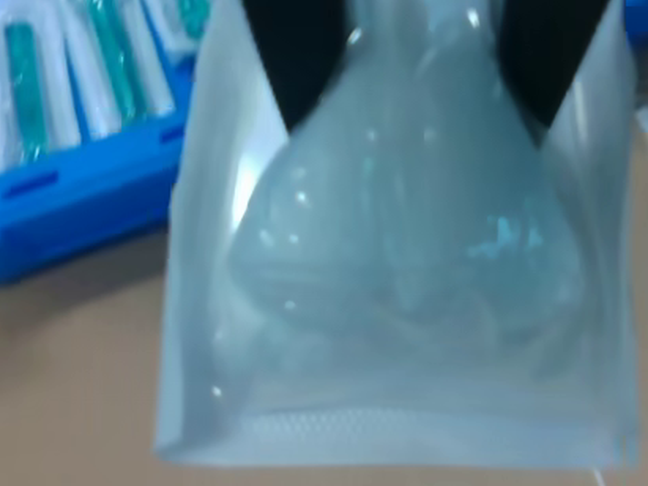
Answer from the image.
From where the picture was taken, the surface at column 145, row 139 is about 35 centimetres away.
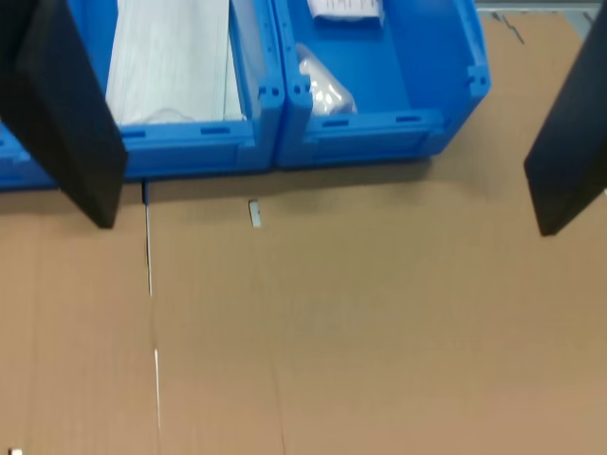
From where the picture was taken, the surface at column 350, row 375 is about 39 centimetres away.
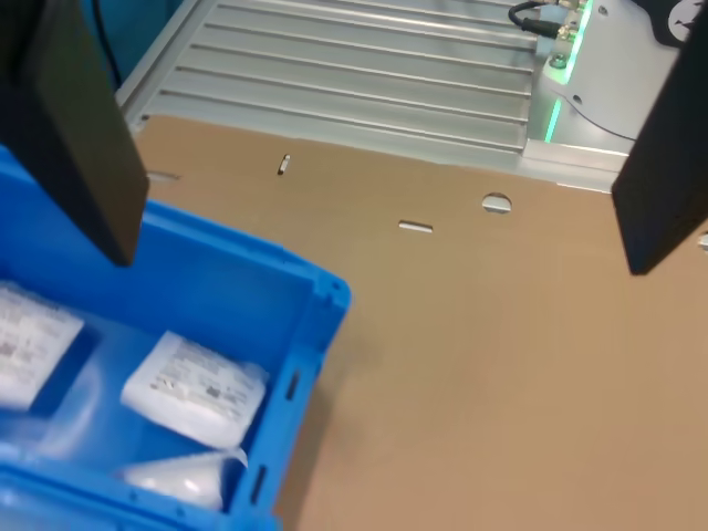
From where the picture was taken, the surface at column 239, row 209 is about 55 centimetres away.
